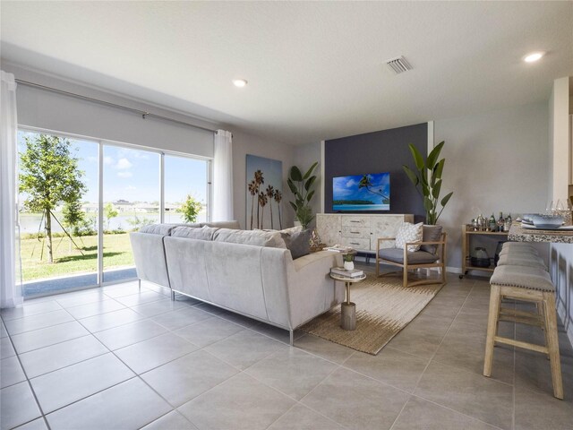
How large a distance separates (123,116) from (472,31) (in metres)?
4.12

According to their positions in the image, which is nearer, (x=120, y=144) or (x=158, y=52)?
(x=158, y=52)

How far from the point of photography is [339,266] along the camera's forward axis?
2.51 m

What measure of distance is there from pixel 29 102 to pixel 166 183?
5.90ft

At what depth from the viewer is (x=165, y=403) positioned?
1.43 metres

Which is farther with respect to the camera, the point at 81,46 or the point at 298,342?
the point at 81,46

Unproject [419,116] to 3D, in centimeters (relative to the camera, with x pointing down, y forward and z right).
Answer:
(-161, 439, 216)

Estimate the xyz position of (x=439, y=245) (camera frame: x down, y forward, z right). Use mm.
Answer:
(468, 4094, 2315)

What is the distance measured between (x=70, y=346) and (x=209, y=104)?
331 centimetres

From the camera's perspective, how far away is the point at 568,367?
5.69 feet

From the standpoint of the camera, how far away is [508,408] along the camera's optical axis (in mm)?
1380

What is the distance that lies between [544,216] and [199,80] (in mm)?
3440

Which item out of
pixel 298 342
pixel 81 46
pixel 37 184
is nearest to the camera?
pixel 298 342

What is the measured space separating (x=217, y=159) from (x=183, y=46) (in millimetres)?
2400

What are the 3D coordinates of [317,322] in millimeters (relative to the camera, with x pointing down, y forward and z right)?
(980, 2473, 283)

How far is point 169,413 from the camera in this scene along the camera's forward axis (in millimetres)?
1360

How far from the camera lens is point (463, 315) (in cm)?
263

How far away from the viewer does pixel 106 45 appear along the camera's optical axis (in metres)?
2.52

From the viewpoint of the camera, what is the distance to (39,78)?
10.1ft

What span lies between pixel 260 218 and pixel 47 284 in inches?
140

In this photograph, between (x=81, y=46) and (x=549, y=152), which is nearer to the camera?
(x=81, y=46)

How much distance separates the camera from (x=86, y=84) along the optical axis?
3344 mm

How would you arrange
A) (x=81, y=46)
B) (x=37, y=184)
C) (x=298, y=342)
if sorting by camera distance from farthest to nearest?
(x=37, y=184) > (x=81, y=46) > (x=298, y=342)
